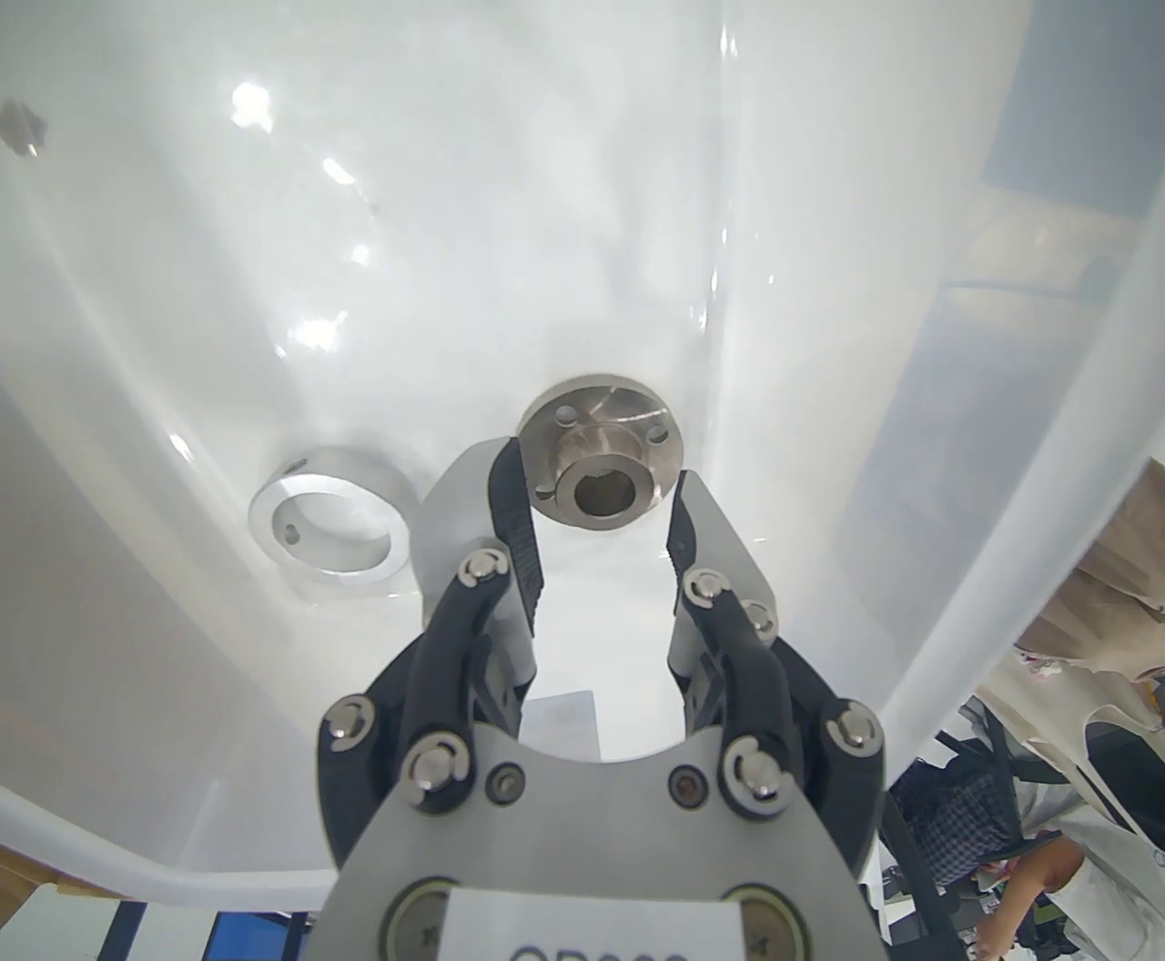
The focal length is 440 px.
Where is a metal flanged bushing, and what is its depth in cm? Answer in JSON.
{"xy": [601, 441], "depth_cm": 13.7}
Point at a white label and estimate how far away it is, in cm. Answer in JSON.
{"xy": [487, 925], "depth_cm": 4.6}
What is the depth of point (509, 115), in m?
0.097
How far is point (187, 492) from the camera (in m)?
0.140
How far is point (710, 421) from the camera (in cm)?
15.2
